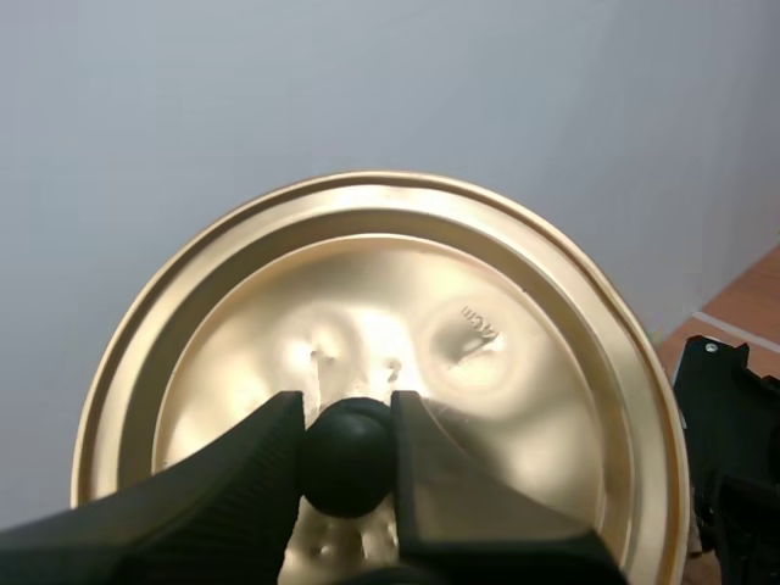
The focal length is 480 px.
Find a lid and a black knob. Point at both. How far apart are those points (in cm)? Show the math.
Lid: at (372, 285), depth ≈ 14.4 cm
Black knob: at (347, 450), depth ≈ 10.8 cm
Difference in the image plane ≈ 3.8 cm
Depth difference = 14.4 - 10.8 = 3.6 cm
Total distance = √(difference in the image plane² + depth difference²) = √(3.8² + 3.6²) = 5.2 cm
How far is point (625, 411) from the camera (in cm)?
12.3
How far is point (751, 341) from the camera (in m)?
0.580
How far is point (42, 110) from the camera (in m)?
0.278
